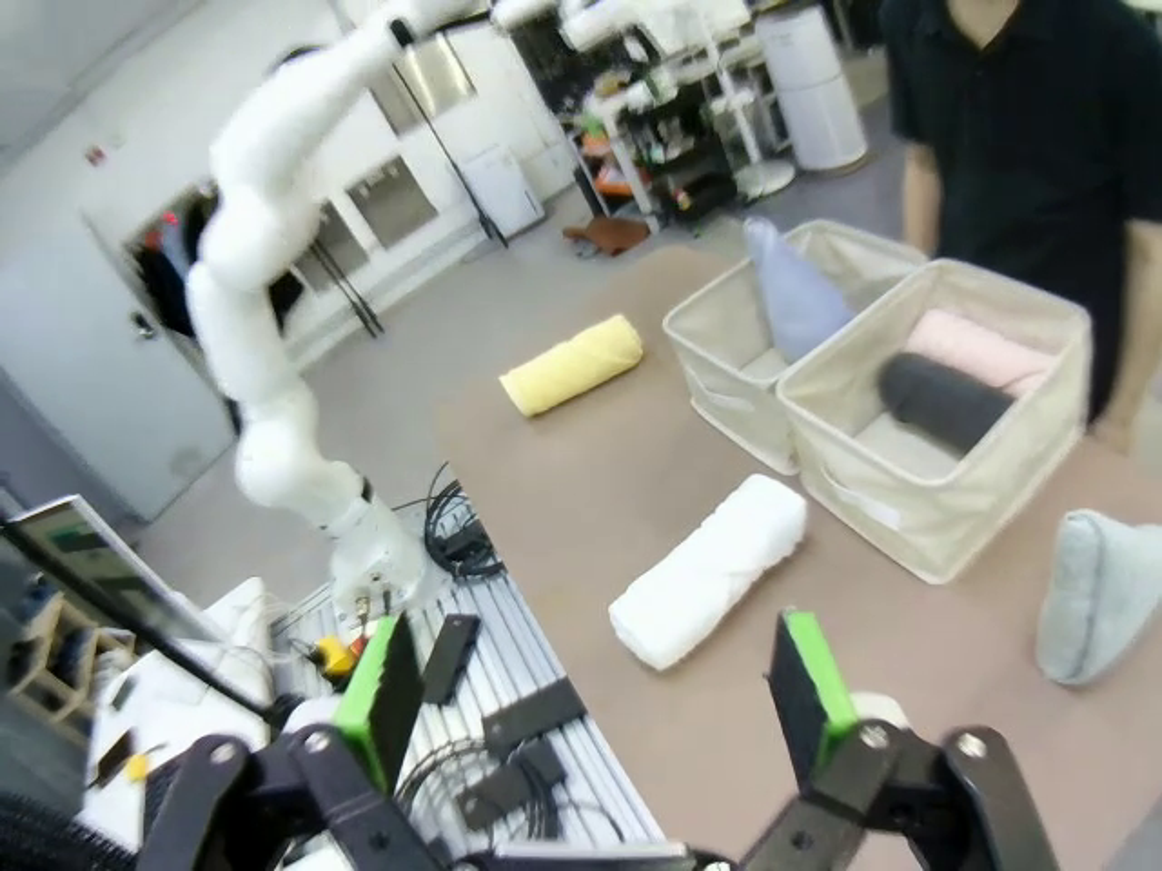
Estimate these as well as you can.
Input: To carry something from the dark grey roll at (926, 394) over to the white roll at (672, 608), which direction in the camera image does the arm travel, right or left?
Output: Left.
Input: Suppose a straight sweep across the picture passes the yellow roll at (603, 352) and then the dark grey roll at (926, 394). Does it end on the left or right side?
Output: Right.
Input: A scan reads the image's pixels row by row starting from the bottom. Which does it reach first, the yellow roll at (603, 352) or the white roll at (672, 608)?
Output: The white roll.
